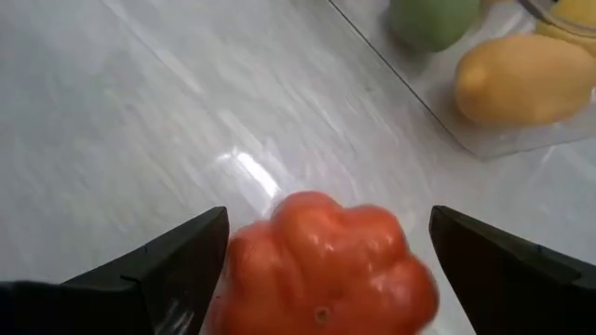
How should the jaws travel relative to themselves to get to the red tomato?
left by 0.2 cm, down by 0.8 cm and back by 2.0 cm
